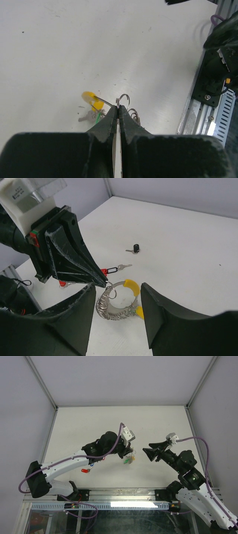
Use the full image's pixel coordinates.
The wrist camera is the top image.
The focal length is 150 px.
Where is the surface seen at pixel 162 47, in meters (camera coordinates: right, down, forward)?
(0.122, -0.123, 0.410)

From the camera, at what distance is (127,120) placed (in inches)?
4.00

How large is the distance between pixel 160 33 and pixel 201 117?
0.257 meters

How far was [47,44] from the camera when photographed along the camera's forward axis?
0.377m

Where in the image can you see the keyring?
[128, 99]

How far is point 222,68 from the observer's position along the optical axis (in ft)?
1.114

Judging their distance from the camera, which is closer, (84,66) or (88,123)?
(88,123)

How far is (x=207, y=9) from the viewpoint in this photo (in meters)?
0.465

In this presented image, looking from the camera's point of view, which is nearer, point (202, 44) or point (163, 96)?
point (163, 96)

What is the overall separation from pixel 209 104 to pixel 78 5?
0.454 metres

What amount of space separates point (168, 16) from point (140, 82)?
0.775 ft

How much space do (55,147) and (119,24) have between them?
434 mm

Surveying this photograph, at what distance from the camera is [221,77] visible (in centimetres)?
36.6

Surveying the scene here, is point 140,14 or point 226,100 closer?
point 226,100

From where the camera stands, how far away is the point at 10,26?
1.246 feet

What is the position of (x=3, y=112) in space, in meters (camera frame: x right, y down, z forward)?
(-0.260, 0.051, 0.324)

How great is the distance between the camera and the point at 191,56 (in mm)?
413

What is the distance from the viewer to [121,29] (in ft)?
1.349
